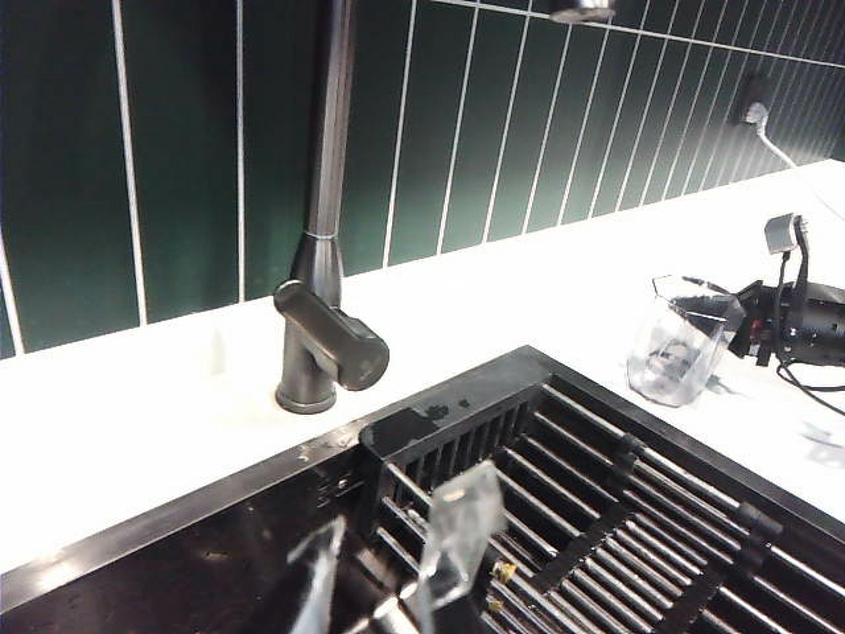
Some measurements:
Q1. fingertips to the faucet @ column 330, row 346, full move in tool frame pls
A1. 57 millimetres left / 116 millimetres down / 251 millimetres forward.

